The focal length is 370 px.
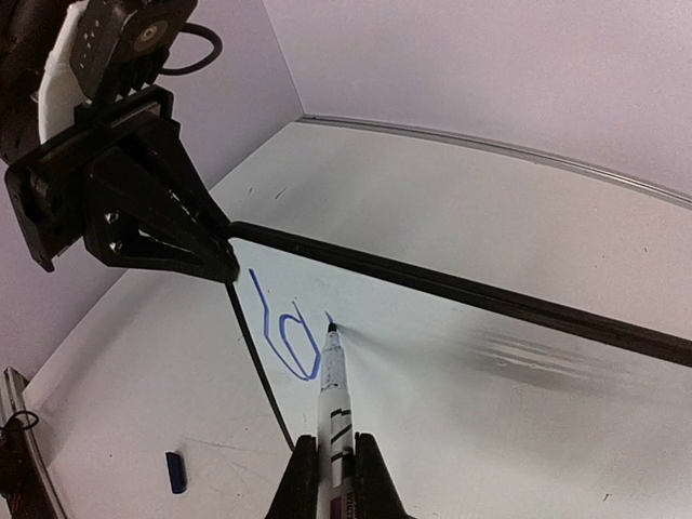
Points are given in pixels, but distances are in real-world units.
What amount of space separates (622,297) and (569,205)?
0.453ft

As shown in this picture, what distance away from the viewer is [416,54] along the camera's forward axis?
1.634ft

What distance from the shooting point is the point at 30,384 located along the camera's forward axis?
42.8 cm

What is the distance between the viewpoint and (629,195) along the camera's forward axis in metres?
0.37

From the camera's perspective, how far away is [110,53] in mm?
93

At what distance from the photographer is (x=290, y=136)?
672 mm

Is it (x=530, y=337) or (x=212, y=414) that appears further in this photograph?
(x=212, y=414)

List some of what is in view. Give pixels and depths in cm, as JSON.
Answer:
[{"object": "marker", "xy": [331, 372], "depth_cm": 11.7}]

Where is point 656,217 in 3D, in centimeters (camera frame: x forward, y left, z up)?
(33.3, -38.5, 5.1)

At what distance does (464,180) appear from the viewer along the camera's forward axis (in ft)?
1.51

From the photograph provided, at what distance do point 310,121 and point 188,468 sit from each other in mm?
647

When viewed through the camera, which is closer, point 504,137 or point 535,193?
point 535,193

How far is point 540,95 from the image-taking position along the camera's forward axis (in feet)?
1.39

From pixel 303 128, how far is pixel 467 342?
64.4cm

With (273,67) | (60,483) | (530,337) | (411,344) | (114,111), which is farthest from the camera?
(273,67)

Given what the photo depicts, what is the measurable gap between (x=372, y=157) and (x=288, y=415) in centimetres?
42.5

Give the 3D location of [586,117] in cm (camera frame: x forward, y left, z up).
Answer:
(39.8, -33.4, 19.2)

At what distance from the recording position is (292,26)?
590 millimetres
